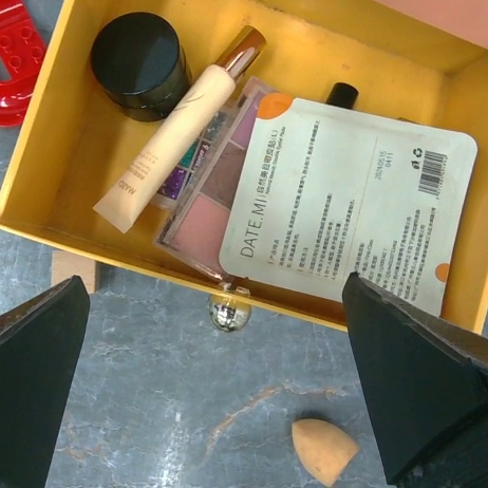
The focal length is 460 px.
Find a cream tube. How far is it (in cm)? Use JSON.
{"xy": [124, 202], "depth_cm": 22.9}
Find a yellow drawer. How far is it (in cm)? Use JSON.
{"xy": [428, 78], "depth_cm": 28.0}
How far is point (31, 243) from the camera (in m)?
0.338
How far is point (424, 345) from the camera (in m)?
0.093
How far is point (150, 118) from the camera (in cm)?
24.4
